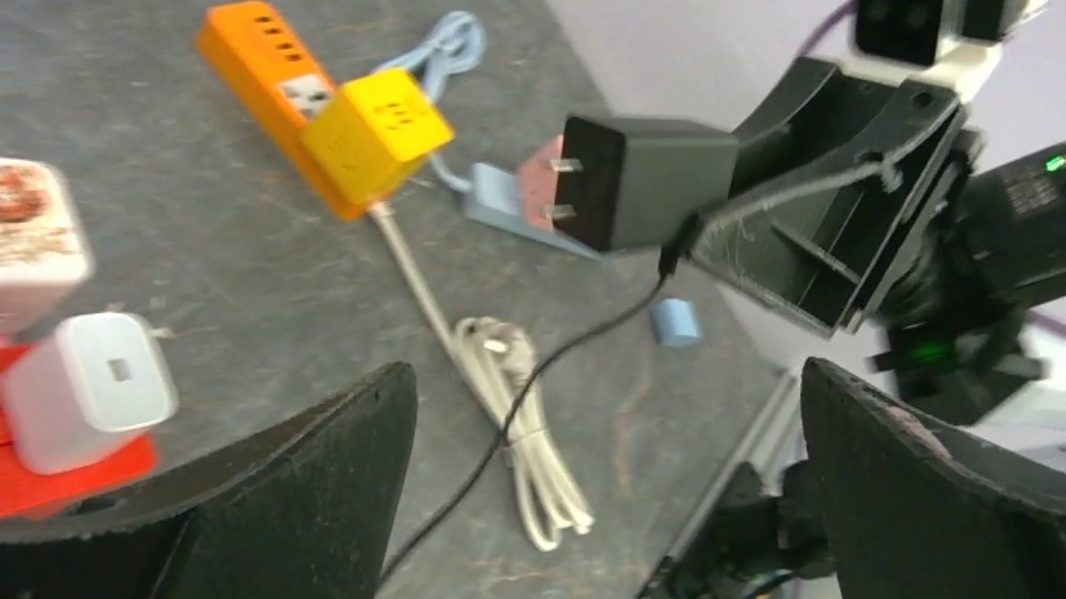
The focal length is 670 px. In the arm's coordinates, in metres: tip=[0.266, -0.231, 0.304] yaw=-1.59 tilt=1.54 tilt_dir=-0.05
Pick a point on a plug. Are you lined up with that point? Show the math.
Plug: pixel (645, 166)
Going straight down, the gripper lands at: (199, 595)
Offset right in the picture ≈ 0.003 m
Offset up in the picture ≈ 0.059 m
Picture right, in the arm's axes = (cos(yaw), sin(yaw)) = (cos(-1.59), sin(-1.59)) = (-0.019, -1.000)
Picture up, in the arm's axes = (-sin(yaw), cos(yaw)) = (1.000, -0.019)
Move = offset right × picture right + offset up × picture up = 0.003 × (-0.019, -1.000) + 0.059 × (1.000, -0.019) = (0.059, -0.004) m
Goal = tip + move = (0.266, -0.231) + (0.059, -0.004) = (0.325, -0.235) m
Distance to move = √(0.059² + (-0.004)²) = 0.059 m
Lined up (within 0.02 m)? 0.059 ≥ 0.02, so no
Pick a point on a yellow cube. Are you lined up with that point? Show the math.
Yellow cube: pixel (375, 134)
Going straight down, the gripper lands at: (199, 595)
Offset right in the picture ≈ -0.011 m, ignoring height (the point only appears right of the landing spot because of the viewpoint)
Offset up in the picture ≈ 0.250 m
Picture right, in the arm's axes = (cos(yaw), sin(yaw)) = (cos(-1.59), sin(-1.59)) = (-0.019, -1.000)
Picture up, in the arm's axes = (-sin(yaw), cos(yaw)) = (1.000, -0.019)
Move = offset right × picture right + offset up × picture up = -0.011 × (-0.019, -1.000) + 0.250 × (1.000, -0.019) = (0.250, 0.006) m
Goal = tip + move = (0.266, -0.231) + (0.250, 0.006) = (0.516, -0.225) m
Distance to move = √(0.250² + 0.006²) = 0.250 m
Lined up (within 0.02 m)? 0.250 ≥ 0.02, so no
